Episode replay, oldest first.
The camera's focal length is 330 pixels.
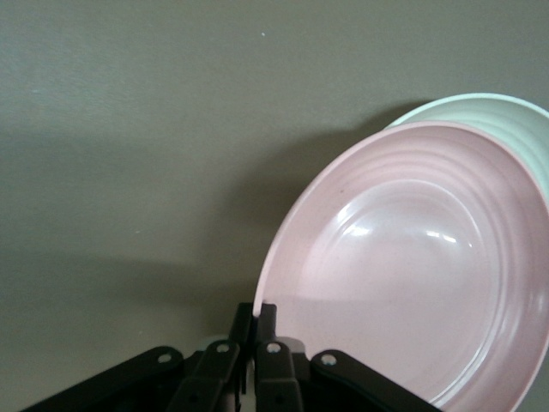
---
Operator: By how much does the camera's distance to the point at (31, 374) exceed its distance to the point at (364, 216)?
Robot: ~2.8 cm
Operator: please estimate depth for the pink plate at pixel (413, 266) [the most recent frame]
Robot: ~19.3 cm
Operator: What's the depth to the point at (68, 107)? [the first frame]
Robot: ~18.5 cm
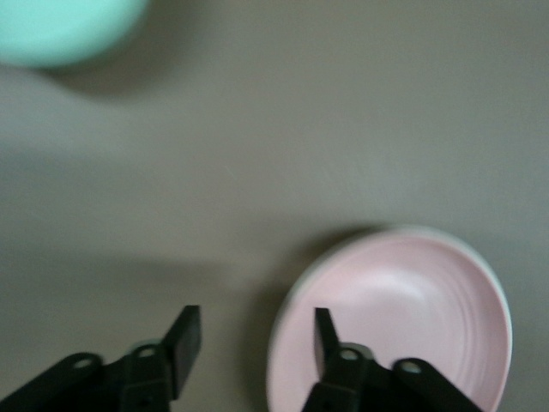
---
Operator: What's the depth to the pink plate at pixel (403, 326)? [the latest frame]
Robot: ~26.0 cm
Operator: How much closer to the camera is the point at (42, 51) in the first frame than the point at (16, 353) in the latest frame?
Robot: 4.7 cm
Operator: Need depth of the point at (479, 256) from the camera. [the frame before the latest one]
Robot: ~19.6 cm
